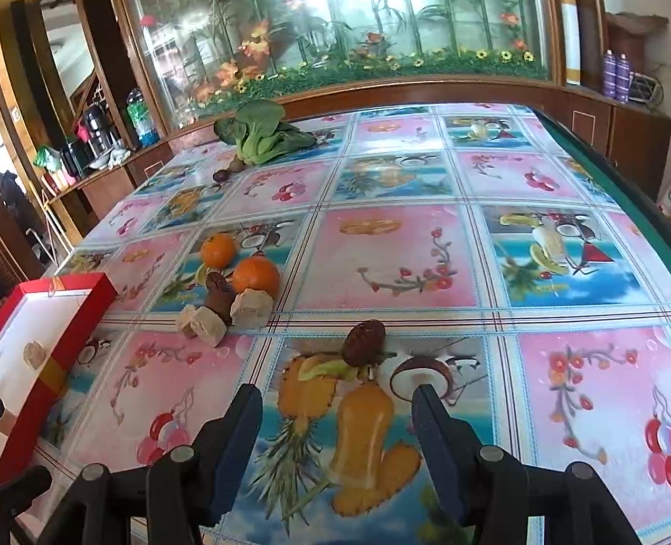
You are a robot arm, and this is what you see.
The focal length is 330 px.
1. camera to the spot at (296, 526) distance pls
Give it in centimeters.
10.7cm
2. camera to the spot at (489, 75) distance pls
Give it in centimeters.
101.0cm
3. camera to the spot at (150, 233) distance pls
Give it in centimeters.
38.1cm
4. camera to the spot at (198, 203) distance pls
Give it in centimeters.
41.1cm
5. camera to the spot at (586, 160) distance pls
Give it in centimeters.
32.4cm
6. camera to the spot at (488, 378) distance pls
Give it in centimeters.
14.8cm
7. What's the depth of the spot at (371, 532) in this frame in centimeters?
10.0cm
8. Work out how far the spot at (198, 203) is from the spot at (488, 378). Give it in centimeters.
40.2cm
